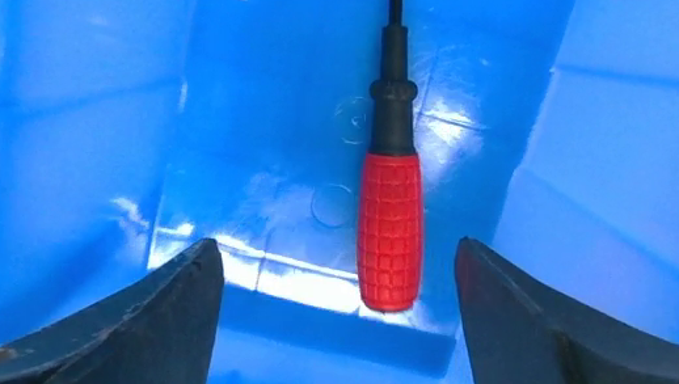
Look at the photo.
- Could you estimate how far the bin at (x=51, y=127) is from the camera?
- 124 mm
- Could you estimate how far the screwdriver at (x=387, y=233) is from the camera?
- 189 mm
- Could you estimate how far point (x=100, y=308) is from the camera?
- 97 mm
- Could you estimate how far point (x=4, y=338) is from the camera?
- 122 mm
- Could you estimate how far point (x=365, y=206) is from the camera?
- 192 mm
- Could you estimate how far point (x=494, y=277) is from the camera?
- 111 mm
